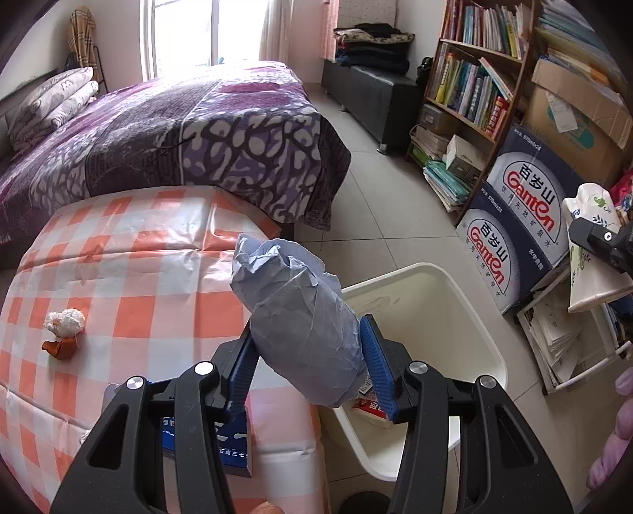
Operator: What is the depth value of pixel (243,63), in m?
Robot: approximately 1.130 m
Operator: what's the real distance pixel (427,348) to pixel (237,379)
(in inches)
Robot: approximately 15.2 in
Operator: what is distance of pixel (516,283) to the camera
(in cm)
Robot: approximately 52.0 cm
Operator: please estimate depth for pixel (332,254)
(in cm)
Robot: approximately 66.8 cm
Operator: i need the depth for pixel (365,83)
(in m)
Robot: approximately 1.045 m
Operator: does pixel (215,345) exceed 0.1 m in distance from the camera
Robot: yes
